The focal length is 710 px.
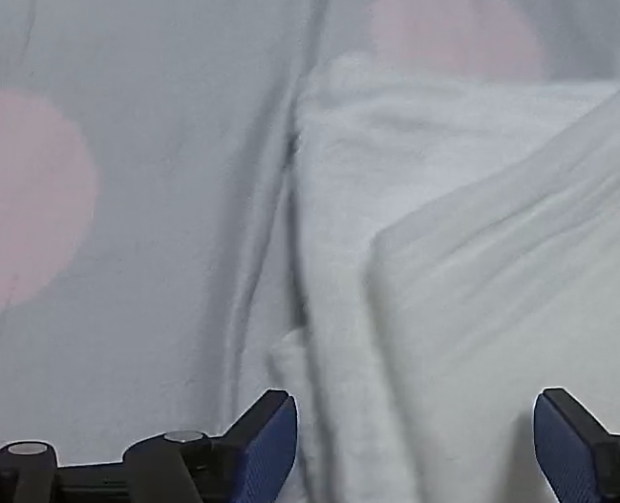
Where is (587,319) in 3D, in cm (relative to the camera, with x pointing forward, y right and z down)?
(19.1, 7.9, 2.0)

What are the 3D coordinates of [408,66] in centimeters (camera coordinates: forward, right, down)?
(22.1, 3.1, -5.9)

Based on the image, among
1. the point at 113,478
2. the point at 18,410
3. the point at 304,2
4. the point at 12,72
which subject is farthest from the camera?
the point at 304,2

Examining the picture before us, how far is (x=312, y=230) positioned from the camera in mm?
189

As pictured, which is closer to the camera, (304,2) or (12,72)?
(12,72)

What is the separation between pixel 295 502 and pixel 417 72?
5.28 inches

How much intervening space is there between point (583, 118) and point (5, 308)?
0.182 meters

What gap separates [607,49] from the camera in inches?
9.95

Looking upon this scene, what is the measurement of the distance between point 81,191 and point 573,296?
14.0 cm

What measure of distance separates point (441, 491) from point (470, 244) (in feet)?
0.225

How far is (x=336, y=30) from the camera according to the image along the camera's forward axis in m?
0.224

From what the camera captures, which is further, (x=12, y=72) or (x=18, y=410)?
(x=12, y=72)

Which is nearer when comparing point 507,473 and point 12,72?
point 507,473

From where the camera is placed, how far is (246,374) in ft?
0.576

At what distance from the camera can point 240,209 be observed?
19.2 cm

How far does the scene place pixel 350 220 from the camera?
0.192 metres

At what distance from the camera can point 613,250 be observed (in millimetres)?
202

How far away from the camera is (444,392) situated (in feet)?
0.567

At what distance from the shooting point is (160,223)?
18.7 cm

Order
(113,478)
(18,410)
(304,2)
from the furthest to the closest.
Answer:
(304,2), (18,410), (113,478)

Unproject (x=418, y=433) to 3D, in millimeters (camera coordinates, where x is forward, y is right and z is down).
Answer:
(168, 26, 45)

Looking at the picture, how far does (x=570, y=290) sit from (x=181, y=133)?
12.0 centimetres
